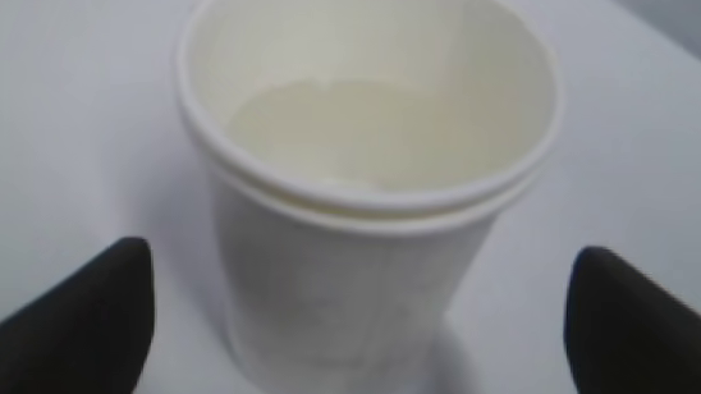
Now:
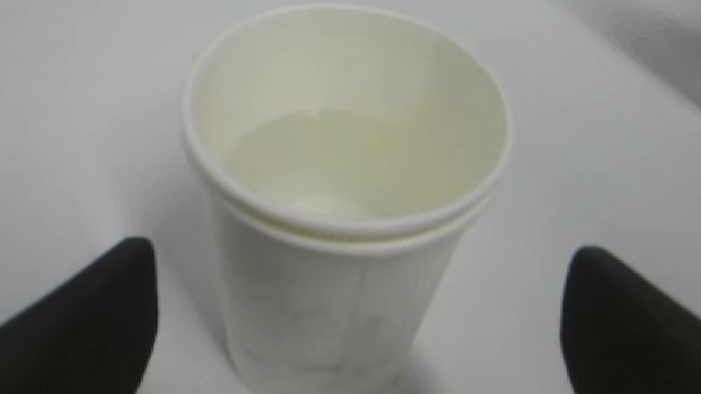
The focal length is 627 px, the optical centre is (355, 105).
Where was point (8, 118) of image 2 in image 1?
out of view
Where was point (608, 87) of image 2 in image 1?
[635, 60]
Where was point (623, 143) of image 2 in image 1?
[655, 119]
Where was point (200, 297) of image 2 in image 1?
[199, 285]
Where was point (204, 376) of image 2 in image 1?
[204, 373]
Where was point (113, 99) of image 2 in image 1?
[103, 73]
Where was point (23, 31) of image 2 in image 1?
[7, 2]
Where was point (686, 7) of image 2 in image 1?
out of view
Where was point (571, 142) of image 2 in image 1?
[599, 118]
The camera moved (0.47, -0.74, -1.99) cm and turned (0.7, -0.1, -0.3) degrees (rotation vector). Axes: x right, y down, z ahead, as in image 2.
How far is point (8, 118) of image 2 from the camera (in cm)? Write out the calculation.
Match in image 1: out of view, so can't triangulate
Estimated depth ≈ 24.1 cm
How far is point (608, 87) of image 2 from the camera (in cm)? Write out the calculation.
Match in image 1: (635, 60)
Lens distortion: small
With the camera's turn undone = (635, 60) rotated by (-0.7, 0.1, 0.3) degrees = (636, 69)
Shift in x = 636 - 608 = 28 px
Pixels from centre = 636 - 355 = 281 px
Depth = (focal length · move right - pixels from centre · move ahead) / shift = (627 · 0.47 - 281 · (-1.99)) / 28 = (294.69 - (-559.19)) / 28 = 853.88 / 28 = 30.5 cm
